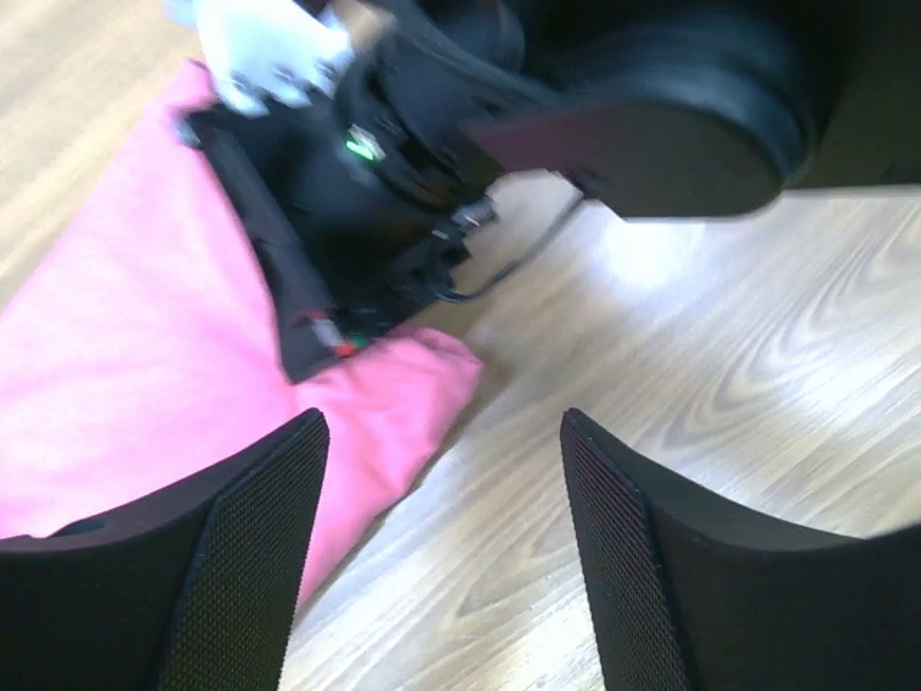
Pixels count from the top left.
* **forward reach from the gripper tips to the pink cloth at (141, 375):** 3.9 in.
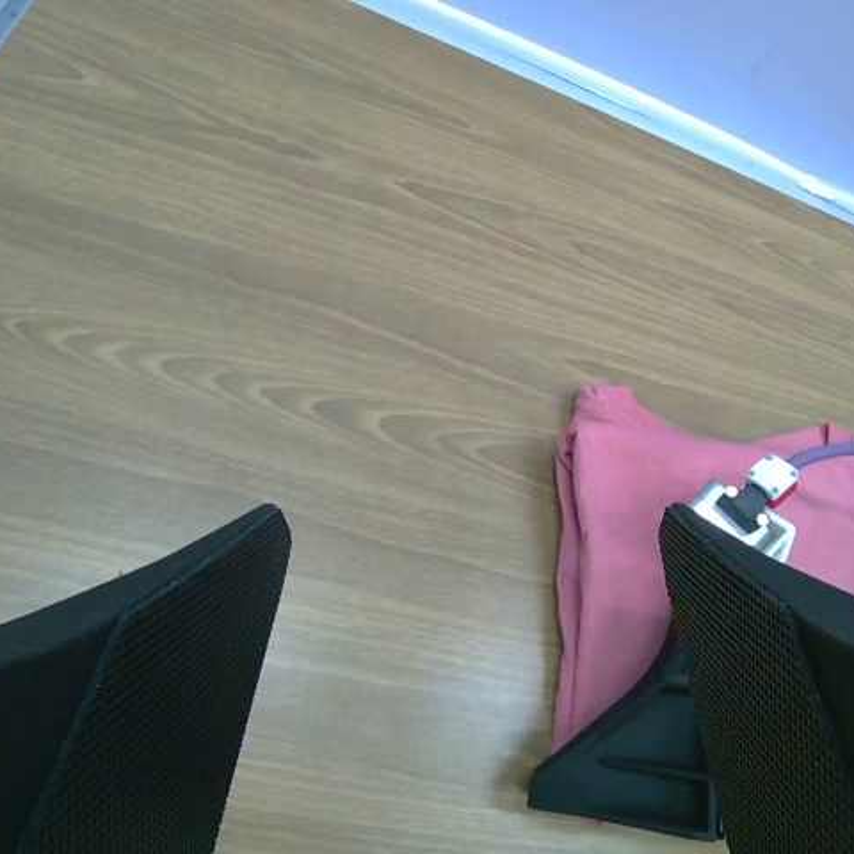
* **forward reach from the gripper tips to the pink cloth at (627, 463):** 6.0 in.
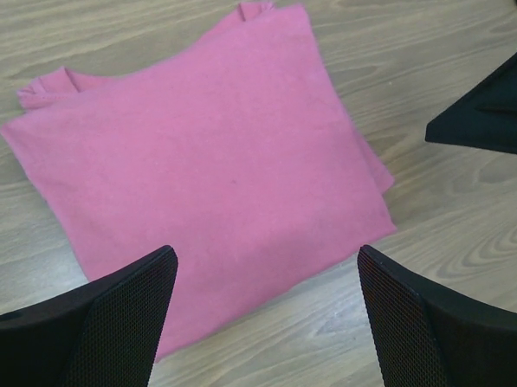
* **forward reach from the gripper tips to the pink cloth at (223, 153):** 4.8 in.
